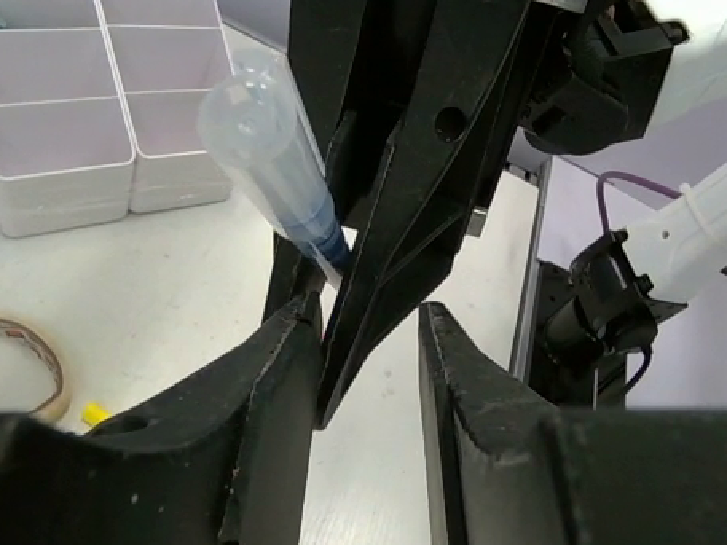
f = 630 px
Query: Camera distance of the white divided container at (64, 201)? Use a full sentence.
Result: Looking through the camera, the white divided container at (64, 201) is about 469 mm away.
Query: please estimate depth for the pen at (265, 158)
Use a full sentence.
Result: The pen at (265, 158) has a depth from the camera of 81 mm.
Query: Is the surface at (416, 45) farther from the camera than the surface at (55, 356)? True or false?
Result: False
